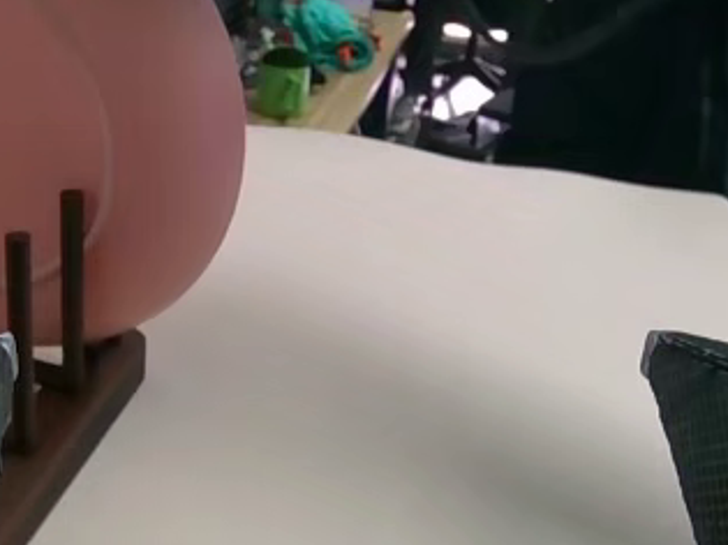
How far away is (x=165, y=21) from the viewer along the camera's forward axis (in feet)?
0.912

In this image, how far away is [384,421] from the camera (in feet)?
1.184

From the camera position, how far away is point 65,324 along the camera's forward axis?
0.298 m

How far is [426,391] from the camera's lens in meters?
0.383

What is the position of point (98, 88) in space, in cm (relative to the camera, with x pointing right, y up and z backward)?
(-8.5, 5.9, -28.5)

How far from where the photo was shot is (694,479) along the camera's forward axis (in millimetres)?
97

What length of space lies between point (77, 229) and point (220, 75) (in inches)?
2.69

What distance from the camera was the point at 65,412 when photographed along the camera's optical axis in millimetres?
302

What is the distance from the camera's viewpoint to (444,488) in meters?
0.329

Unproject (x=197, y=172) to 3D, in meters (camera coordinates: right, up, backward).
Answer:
(-0.055, 0.033, -0.294)

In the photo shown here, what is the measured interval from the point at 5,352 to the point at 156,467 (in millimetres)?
232

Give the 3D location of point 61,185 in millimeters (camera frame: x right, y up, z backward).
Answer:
(-103, 30, -301)

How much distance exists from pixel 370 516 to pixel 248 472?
4.6 centimetres

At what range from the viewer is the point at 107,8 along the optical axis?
27.3 cm

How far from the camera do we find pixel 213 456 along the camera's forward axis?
0.328 meters

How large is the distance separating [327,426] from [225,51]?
5.77 inches
